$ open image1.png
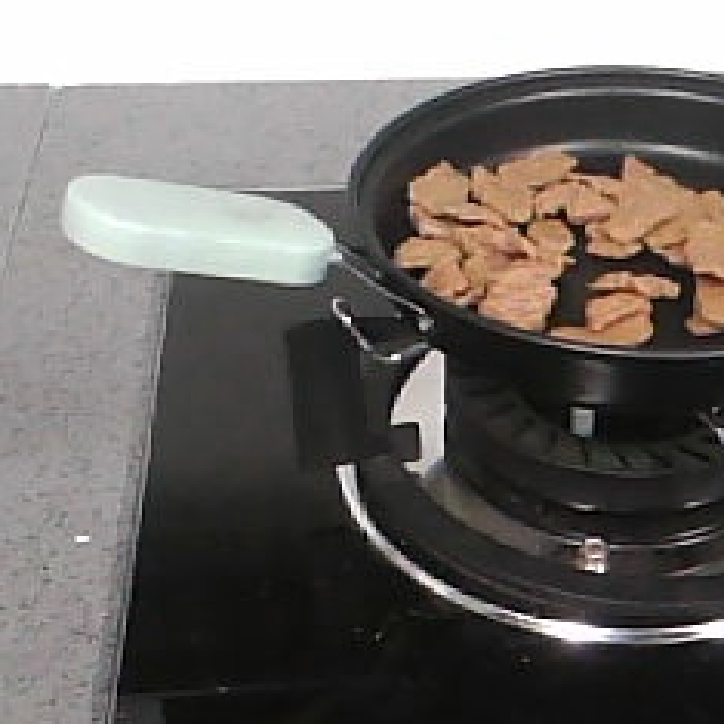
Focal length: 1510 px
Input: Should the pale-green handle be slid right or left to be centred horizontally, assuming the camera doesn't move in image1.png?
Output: right
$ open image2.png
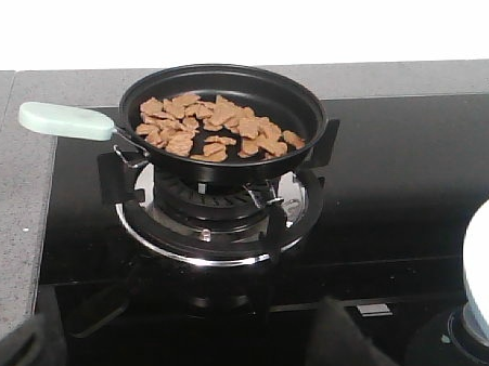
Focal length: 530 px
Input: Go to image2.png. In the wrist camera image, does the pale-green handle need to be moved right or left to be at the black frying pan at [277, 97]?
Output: right
